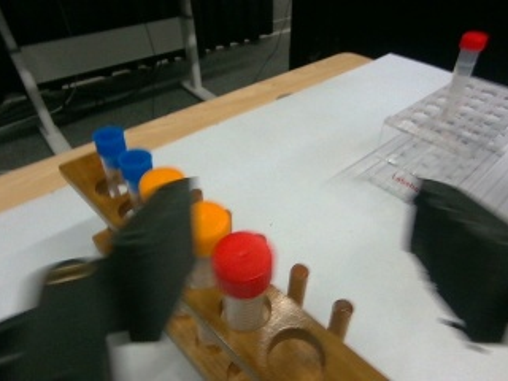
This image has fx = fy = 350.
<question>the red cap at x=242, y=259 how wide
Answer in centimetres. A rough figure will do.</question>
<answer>2 cm.</answer>
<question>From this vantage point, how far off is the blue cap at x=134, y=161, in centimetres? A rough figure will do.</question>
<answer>17 cm.</answer>
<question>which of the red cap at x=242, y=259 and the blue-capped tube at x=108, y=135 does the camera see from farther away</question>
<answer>The blue-capped tube.</answer>
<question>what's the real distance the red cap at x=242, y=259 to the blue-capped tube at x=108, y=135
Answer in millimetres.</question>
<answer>121 mm.</answer>
